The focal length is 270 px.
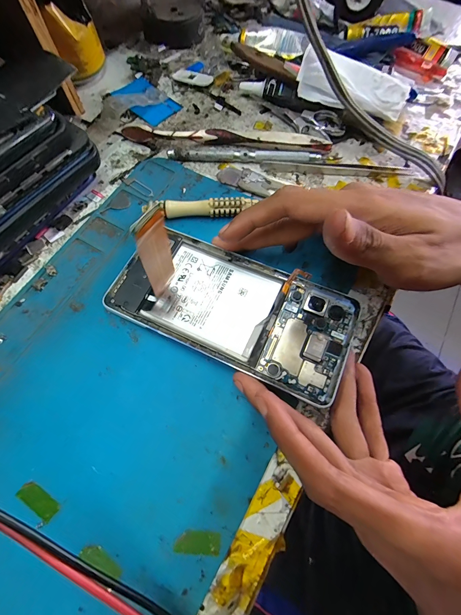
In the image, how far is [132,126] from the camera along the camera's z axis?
9.35 inches

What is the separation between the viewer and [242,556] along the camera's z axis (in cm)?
14.2

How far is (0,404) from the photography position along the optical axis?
0.543ft

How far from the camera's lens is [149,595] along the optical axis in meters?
0.134

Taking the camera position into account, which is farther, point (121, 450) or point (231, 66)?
point (231, 66)

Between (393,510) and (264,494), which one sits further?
(264,494)

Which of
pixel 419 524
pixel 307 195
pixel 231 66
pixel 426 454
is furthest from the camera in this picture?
pixel 426 454

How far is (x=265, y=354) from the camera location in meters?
0.167

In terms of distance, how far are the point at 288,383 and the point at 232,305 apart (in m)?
0.059

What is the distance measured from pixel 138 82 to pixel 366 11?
0.902ft

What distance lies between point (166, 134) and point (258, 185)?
3.56 inches

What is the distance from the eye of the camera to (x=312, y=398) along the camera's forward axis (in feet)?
0.506

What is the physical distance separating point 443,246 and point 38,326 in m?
0.244

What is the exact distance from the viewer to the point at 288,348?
16.7 cm

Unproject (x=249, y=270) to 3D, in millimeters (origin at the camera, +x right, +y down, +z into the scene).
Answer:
(13, -25, 189)

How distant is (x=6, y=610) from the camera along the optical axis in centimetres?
13.3

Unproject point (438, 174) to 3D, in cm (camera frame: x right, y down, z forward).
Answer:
(17.6, -11.3, 23.2)

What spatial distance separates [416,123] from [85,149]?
0.980ft

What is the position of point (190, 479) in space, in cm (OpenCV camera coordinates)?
(-2.3, 9.7, 15.4)

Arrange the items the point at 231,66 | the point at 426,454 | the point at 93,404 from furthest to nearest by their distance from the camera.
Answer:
the point at 426,454
the point at 231,66
the point at 93,404

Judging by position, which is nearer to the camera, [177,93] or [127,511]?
[127,511]

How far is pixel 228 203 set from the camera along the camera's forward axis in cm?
20.8

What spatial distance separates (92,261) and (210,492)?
6.72 inches
